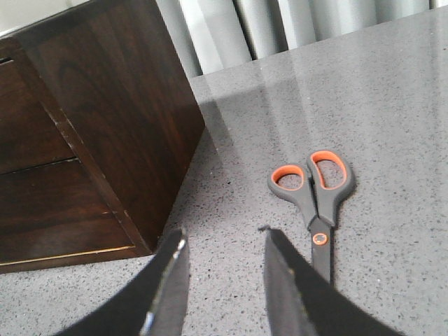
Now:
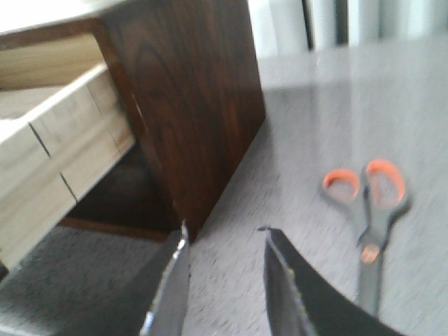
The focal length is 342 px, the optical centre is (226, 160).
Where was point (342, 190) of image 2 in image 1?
[290, 184]
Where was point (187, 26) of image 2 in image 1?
[106, 44]
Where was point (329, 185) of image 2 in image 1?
[277, 180]
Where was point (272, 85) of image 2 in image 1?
[220, 94]
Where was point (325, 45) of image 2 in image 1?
[267, 53]
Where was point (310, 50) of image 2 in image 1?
[253, 59]
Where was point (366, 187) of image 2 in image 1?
[311, 177]
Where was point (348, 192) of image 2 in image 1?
[295, 185]
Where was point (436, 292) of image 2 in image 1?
[388, 265]
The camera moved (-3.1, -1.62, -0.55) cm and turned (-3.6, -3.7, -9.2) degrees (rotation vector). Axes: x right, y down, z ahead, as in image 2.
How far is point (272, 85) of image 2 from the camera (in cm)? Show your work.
Match in image 1: (220, 94)
Lens distortion: small
Without the rotation = (220, 94) rotated by (3.6, 3.7, 9.2) degrees = (255, 73)
Disparity in x = 255 - 272 = -17 px
Pixels from centre = 255 - 226 = 29 px
Depth = (focal length * move right - pixels from centre * move ahead) / disparity = (342 * (-3.1) - 29 * (-0.55)) / (-17) = (-1060.2 - (-15.95)) / (-17) = -1044.25 / (-17) = 61.4 cm
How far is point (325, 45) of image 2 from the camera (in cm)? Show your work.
Match in image 1: (267, 53)
Lens distortion: small
Without the rotation = (267, 53) rotated by (3.6, 3.7, 9.2) degrees = (310, 38)
Disparity in x = 310 - 325 = -15 px
Pixels from centre = 310 - 226 = 84 px
Depth = (focal length * move right - pixels from centre * move ahead) / disparity = (342 * (-3.1) - 84 * (-0.55)) / (-15) = (-1060.2 - (-46.2)) / (-15) = -1014 / (-15) = 67.6 cm
